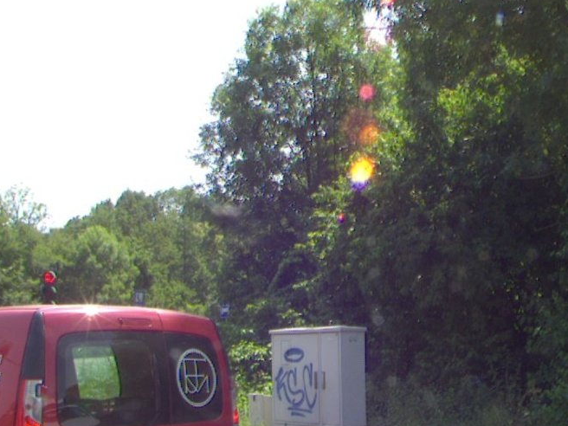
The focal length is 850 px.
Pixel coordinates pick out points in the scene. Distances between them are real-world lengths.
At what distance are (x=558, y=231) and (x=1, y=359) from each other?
10.5 m

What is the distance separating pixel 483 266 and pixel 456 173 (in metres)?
1.43

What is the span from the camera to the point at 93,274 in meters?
65.2

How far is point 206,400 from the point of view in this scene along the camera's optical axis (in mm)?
5246

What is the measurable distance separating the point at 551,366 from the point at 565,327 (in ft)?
6.40

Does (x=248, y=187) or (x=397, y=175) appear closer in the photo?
(x=397, y=175)

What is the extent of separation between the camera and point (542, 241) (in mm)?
13830

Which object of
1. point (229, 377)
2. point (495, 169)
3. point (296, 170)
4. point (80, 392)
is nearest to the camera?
point (80, 392)

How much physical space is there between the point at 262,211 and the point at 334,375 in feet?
28.9

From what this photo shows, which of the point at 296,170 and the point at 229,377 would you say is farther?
the point at 296,170

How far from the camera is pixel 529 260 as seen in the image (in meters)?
13.2

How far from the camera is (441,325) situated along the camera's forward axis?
13.4 m

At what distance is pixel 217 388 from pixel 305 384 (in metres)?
5.69

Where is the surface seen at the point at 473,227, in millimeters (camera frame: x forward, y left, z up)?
(13029, -2894, -221)

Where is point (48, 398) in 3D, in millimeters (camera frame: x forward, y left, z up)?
(4538, 1276, -962)

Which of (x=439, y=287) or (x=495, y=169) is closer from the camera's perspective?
(x=439, y=287)

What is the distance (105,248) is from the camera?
66.7 metres

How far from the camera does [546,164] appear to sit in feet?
42.9

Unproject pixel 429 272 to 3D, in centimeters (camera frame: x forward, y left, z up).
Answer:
(1268, -218, -85)

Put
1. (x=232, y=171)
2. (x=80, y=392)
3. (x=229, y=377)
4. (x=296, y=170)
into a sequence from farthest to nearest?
(x=296, y=170) > (x=232, y=171) > (x=229, y=377) > (x=80, y=392)

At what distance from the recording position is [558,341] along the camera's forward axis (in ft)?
34.8

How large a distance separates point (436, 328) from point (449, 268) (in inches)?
62.8

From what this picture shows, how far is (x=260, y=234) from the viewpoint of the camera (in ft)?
70.4
